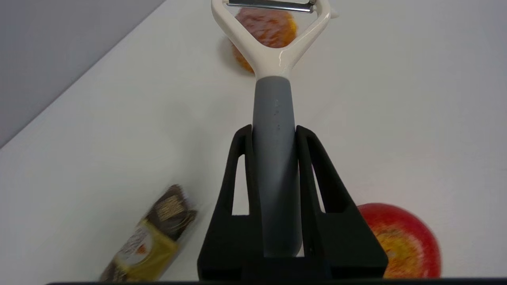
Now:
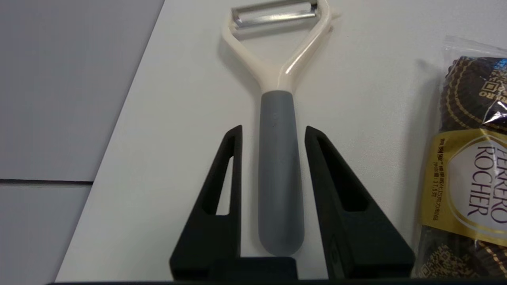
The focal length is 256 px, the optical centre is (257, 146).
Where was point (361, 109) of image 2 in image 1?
[133, 192]
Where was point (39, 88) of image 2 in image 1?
out of view
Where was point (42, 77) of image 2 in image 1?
out of view
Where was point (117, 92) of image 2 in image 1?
[20, 120]
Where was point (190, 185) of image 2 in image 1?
[33, 193]
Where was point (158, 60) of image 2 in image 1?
[55, 112]
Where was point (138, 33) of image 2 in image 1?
[50, 91]
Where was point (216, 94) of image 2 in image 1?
[74, 149]
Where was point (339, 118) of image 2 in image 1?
[121, 192]
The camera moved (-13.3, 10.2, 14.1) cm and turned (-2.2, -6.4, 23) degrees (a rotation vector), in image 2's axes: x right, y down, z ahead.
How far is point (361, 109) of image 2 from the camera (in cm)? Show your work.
Match in image 1: (133, 192)
Lens distortion: small
With the camera's turn undone = (133, 192) rotated by (2.2, 6.4, -23) degrees = (191, 217)
Parallax in x = 191 - 361 = -170 px
Pixels from centre = 191 - 257 = -66 px
Depth = (focal length * move right - pixels from centre * move ahead) / parallax = (256 * (-13.3) - (-66) * 14.1) / (-170) = (-3404.8 - (-930.6)) / (-170) = -2474.2 / (-170) = 14.6 cm
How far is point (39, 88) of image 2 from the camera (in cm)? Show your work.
Match in image 1: out of view, so can't triangulate
Depth ≈ 13.8 cm
